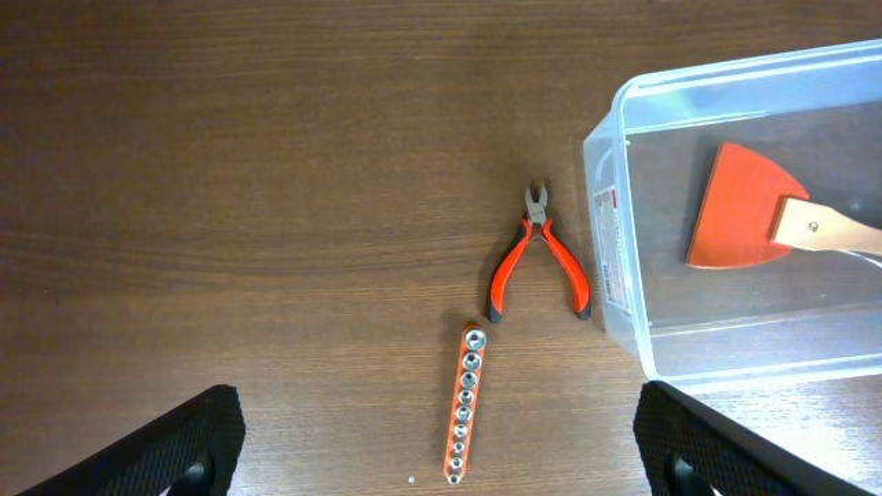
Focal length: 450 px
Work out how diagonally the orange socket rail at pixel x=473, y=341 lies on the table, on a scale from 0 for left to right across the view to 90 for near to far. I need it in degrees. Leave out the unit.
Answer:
81
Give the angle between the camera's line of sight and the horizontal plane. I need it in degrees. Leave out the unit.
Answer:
89
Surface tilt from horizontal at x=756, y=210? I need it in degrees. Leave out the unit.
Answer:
9
